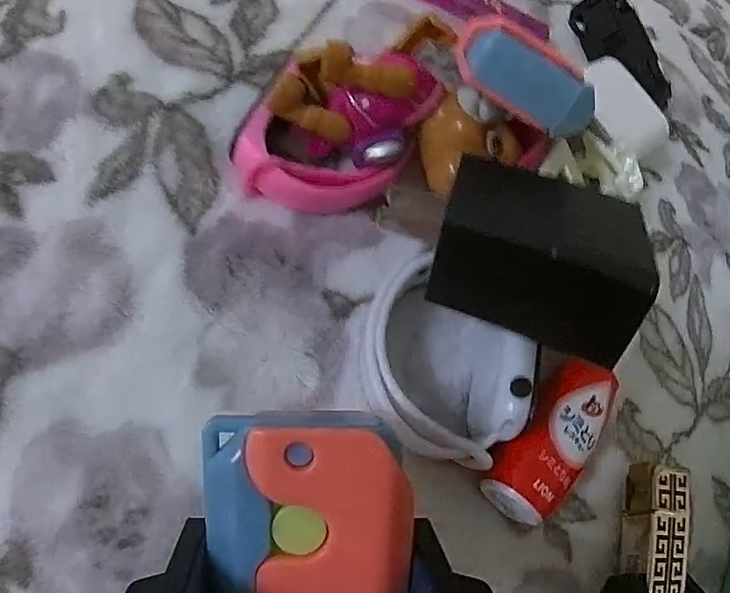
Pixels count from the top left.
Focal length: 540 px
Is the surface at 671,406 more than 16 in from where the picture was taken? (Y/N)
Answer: N
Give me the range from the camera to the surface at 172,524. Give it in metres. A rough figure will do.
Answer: 0.13 m
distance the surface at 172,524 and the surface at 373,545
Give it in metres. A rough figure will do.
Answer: 0.07 m
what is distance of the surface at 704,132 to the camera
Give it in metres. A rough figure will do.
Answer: 0.23 m
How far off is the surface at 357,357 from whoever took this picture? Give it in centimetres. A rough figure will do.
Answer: 15 cm
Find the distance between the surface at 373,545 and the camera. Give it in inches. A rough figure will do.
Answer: 3 in
